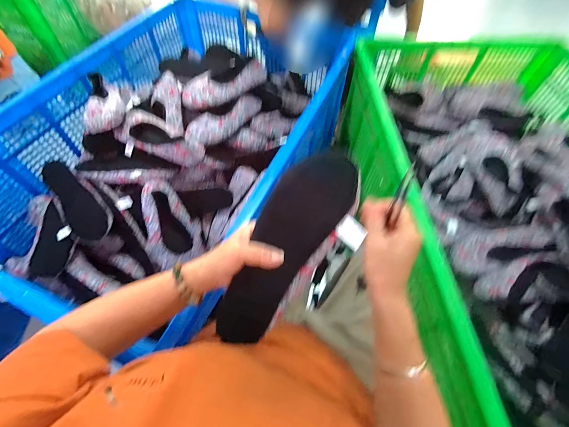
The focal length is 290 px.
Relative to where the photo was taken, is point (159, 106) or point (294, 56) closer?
point (159, 106)

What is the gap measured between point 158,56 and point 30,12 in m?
0.712

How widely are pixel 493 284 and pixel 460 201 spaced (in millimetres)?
245

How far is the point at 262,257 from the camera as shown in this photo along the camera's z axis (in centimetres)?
34.1

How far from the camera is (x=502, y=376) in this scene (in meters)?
0.631

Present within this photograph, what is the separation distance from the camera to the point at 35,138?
74.3 cm

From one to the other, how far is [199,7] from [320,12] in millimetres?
496

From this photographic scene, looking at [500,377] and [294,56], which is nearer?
[500,377]

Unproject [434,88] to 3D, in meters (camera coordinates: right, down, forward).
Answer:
(0.523, -0.437, 0.995)

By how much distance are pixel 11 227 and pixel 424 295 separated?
1017mm

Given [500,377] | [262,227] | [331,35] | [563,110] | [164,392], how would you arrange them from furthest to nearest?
[331,35] > [563,110] > [500,377] > [262,227] > [164,392]

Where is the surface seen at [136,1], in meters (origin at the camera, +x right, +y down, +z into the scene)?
(-0.691, -0.993, 1.336)

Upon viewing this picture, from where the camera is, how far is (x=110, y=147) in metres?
0.758

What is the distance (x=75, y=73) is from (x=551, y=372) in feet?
4.404

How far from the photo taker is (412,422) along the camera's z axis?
0.305 meters

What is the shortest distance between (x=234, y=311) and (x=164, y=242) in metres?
0.402

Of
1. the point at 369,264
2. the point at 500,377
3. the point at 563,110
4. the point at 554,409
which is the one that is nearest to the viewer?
the point at 369,264

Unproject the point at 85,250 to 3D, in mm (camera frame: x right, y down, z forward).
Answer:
(-511, 94, 732)

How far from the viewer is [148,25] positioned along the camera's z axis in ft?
3.044

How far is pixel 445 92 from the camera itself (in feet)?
3.290

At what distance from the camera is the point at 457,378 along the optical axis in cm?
44.7

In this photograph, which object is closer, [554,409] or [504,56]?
[554,409]

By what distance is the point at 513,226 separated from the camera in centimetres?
76.3
